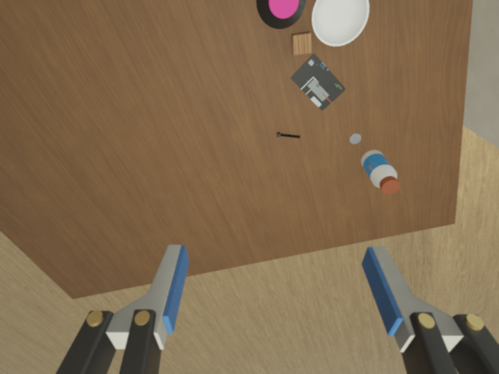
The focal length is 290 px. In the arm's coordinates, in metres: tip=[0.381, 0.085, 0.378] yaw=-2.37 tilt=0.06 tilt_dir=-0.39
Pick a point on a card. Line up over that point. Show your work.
Card: at (317, 82)
Going straight down, the gripper lands at: (264, 62)
Gap right in the image ≈ 0.093 m
Gap up in the image ≈ -0.032 m
Image right, in the arm's axes = (cos(yaw), sin(yaw)) = (cos(-2.37), sin(-2.37)) = (-0.717, -0.697)
Image up, in the arm's axes = (-sin(yaw), cos(yaw)) = (0.697, -0.717)
Move = gap right × image right + gap up × image up = 0.093 × (-0.717, -0.697) + (-0.032) × (0.697, -0.717) = (-0.089, -0.042) m
Goal = tip + move = (0.381, 0.085) + (-0.089, -0.042) = (0.292, 0.043) m
Distance to move = √((-0.089)² + (-0.042)²) = 0.098 m
Already lined up (within 0.02 m)? 0.098 ≥ 0.02, so no
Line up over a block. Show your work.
Block: at (301, 43)
Going straight down, the gripper lands at: (264, 62)
Gap right in the image ≈ 0.054 m
Gap up in the image ≈ 0.033 m
Image right, in the arm's axes = (cos(yaw), sin(yaw)) = (cos(-2.37), sin(-2.37)) = (-0.717, -0.697)
Image up, in the arm's axes = (-sin(yaw), cos(yaw)) = (0.697, -0.717)
Move = gap right × image right + gap up × image up = 0.054 × (-0.717, -0.697) + 0.033 × (0.697, -0.717) = (-0.016, -0.061) m
Goal = tip + move = (0.381, 0.085) + (-0.016, -0.061) = (0.365, 0.024) m
Distance to move = √((-0.016)² + (-0.061)²) = 0.063 m
Already lined up (within 0.02 m)? 0.063 ≥ 0.02, so no
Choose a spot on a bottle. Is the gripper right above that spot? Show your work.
Bottle: at (281, 12)
Going straight down, the gripper lands at: (264, 62)
Gap right in the image ≈ 0.012 m
Gap up in the image ≈ 0.079 m
Image right, in the arm's axes = (cos(yaw), sin(yaw)) = (cos(-2.37), sin(-2.37)) = (-0.717, -0.697)
Image up, in the arm's axes = (-sin(yaw), cos(yaw)) = (0.697, -0.717)
Move = gap right × image right + gap up × image up = 0.012 × (-0.717, -0.697) + 0.079 × (0.697, -0.717) = (0.046, -0.065) m
Goal = tip + move = (0.381, 0.085) + (0.046, -0.065) = (0.427, 0.020) m
Distance to move = √(0.046² + (-0.065)²) = 0.080 m
Lined up (within 0.02 m)? 0.080 ≥ 0.02, so no
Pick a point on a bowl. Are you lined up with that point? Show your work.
Bowl: at (339, 20)
Going straight down, the gripper lands at: (264, 62)
Gap right in the image ≈ 0.112 m
Gap up in the image ≈ 0.062 m
Image right, in the arm's axes = (cos(yaw), sin(yaw)) = (cos(-2.37), sin(-2.37)) = (-0.717, -0.697)
Image up, in the arm's axes = (-sin(yaw), cos(yaw)) = (0.697, -0.717)
Move = gap right × image right + gap up × image up = 0.112 × (-0.717, -0.697) + 0.062 × (0.697, -0.717) = (-0.037, -0.123) m
Goal = tip + move = (0.381, 0.085) + (-0.037, -0.123) = (0.344, -0.038) m
Distance to move = √((-0.037)² + (-0.123)²) = 0.128 m
Lined up (within 0.02 m)? 0.128 ≥ 0.02, so no
